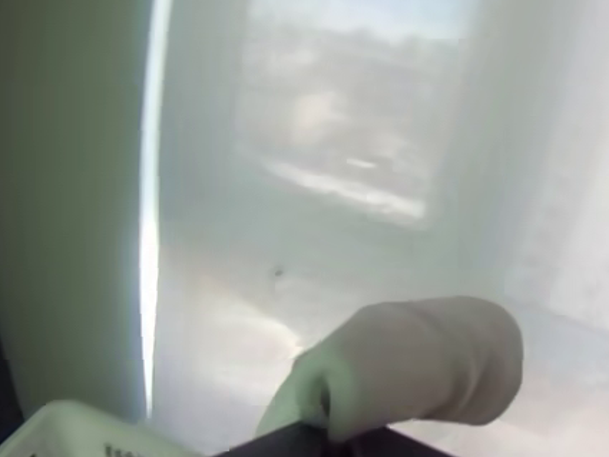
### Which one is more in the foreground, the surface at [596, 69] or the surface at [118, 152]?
surface at [596, 69]

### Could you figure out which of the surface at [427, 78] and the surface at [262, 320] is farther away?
surface at [262, 320]

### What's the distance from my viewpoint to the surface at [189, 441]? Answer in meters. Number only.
1.000

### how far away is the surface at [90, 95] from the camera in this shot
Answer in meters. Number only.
0.821

